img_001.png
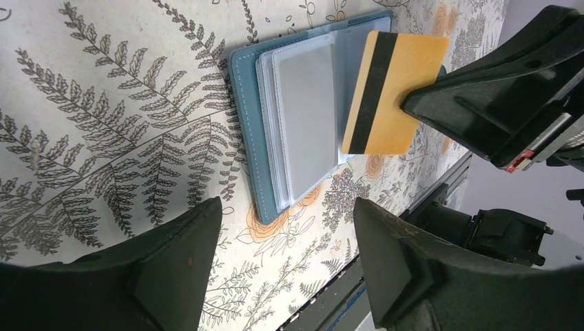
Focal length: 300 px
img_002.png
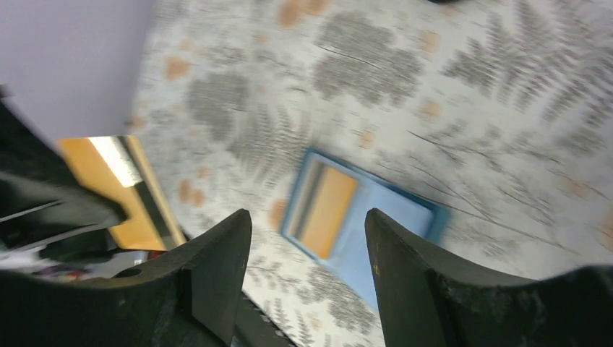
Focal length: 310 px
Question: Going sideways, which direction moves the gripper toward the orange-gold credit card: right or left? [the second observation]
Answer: Left

